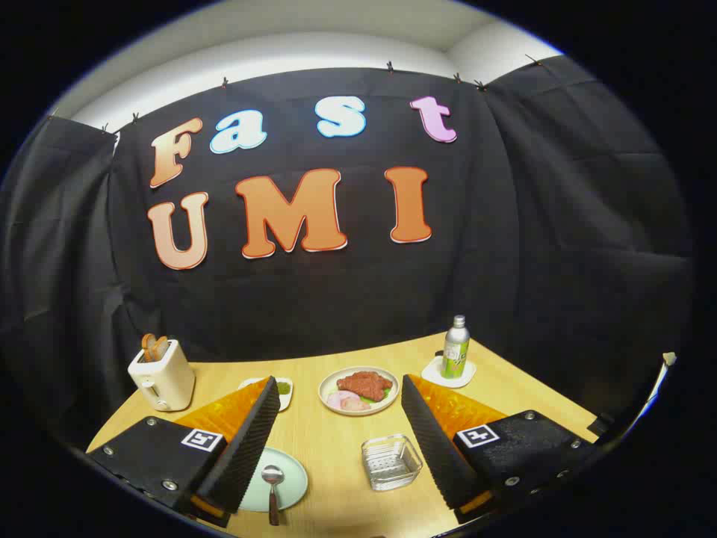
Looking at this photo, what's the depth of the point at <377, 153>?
Looks like 72.6cm.
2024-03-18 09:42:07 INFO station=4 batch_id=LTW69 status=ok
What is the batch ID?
LTW69
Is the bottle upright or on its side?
The bottle is standing upright.
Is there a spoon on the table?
Yes, there is.
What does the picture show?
A fisheye view past two gripper fingers shows a wooden table with dishes, food, a toaster and a bottle, in front of a black curtain with colourful letters.
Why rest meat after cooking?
Resting lets the juices settle back through the meat so it stays moist when cut.
